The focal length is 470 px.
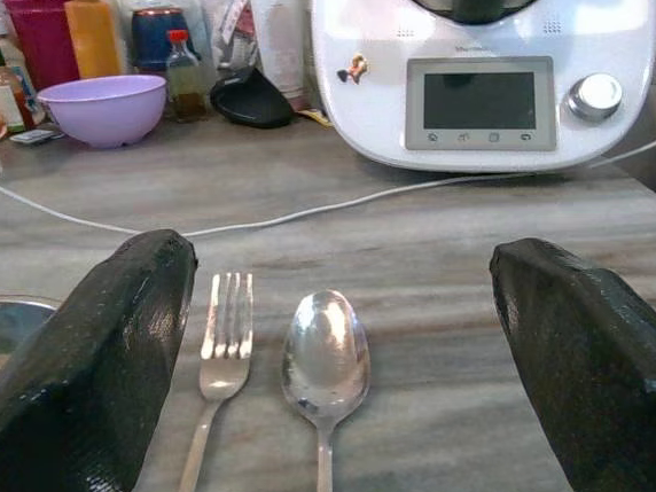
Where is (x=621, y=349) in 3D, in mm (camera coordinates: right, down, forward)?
(40, 14, 65)

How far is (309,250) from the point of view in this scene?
33.1 centimetres

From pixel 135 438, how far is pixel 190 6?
684 millimetres

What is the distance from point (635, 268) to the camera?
29.7 cm

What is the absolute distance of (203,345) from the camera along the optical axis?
0.241 m

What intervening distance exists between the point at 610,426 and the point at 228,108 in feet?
1.976

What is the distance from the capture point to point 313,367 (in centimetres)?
21.4

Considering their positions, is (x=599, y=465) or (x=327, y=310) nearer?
(x=599, y=465)

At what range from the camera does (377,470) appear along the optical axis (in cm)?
18.2

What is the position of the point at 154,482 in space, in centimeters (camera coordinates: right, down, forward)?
(-6.8, 9.3, 18.0)

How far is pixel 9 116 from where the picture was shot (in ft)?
1.866

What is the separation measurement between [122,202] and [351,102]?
0.748ft

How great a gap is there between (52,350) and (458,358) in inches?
8.08

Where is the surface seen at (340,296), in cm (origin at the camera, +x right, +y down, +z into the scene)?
(0.6, 2.6, 24.2)

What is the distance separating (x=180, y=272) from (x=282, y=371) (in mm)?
139

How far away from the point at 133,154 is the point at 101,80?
0.148 metres

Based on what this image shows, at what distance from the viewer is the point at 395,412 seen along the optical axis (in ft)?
0.677

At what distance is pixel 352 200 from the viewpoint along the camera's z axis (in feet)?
1.323

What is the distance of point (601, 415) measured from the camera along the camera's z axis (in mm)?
69

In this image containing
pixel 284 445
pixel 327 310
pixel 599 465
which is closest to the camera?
pixel 599 465

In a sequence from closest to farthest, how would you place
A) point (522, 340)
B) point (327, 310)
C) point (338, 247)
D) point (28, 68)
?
point (522, 340), point (327, 310), point (338, 247), point (28, 68)

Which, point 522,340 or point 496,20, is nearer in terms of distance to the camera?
point 522,340
